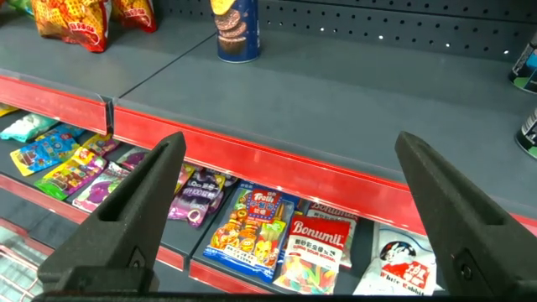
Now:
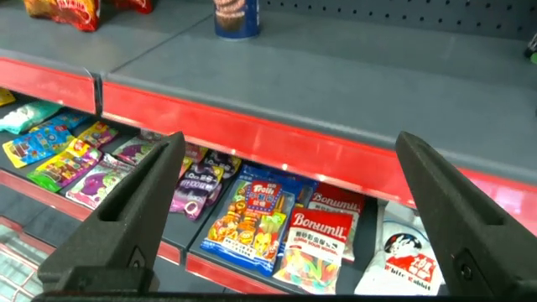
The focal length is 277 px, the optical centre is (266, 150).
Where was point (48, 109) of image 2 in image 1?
hidden
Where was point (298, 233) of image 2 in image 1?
[297, 241]
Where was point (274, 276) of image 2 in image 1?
[274, 282]
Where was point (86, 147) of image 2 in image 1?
[91, 155]
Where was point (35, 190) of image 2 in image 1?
[41, 197]
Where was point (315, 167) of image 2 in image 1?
[309, 189]
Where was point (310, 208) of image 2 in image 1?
[308, 216]
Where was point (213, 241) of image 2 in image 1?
[215, 248]
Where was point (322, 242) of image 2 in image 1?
[320, 249]
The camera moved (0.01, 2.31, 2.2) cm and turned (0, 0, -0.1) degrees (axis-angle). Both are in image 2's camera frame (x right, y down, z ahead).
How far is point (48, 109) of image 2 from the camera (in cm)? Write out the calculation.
Same point in image 1: hidden, so can't triangulate
Estimated depth ≈ 95.0 cm
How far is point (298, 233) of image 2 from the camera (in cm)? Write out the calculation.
Same point in image 1: (297, 241)
Lens distortion: small
Corrected for the turn = (297, 241) rotated by (0, 0, 0.1) degrees = (297, 241)
Parallax in y = 241 - 233 = 8 px, too small to triangulate
Estimated depth ≈ 57.4 cm
